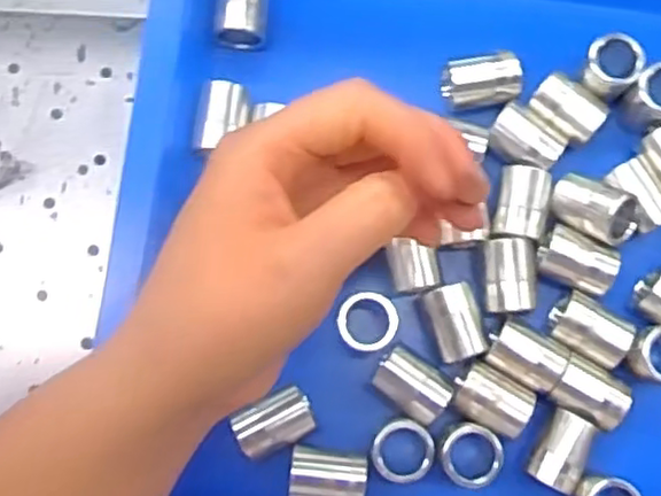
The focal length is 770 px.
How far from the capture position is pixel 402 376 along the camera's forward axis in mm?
304

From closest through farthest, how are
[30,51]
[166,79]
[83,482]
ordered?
[83,482] < [166,79] < [30,51]

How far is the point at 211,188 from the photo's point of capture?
22.1 cm

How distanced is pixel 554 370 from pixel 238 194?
161 millimetres

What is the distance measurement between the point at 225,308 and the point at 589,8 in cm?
28.1

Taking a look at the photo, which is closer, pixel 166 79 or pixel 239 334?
pixel 239 334

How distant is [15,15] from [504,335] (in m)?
0.253

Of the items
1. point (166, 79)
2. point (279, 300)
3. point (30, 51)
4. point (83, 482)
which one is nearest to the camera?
point (279, 300)

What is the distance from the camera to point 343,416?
32.5cm

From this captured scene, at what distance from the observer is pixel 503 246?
318 mm

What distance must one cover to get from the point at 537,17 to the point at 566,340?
177mm

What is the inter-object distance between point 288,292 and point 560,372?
6.00 inches

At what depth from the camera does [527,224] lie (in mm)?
318

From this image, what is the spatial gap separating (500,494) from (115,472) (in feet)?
0.545

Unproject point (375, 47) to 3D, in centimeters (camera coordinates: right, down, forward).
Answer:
(2.3, -10.0, 38.2)

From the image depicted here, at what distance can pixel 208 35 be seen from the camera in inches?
13.01

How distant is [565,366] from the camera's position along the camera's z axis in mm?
307

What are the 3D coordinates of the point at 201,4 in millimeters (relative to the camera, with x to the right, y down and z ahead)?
(-54, -101, 323)

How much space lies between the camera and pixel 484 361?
0.310 meters

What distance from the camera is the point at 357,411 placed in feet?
1.064

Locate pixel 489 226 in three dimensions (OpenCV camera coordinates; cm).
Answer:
(6.7, -0.9, 32.2)

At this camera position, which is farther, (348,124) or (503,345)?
(503,345)

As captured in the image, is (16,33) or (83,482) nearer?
(83,482)
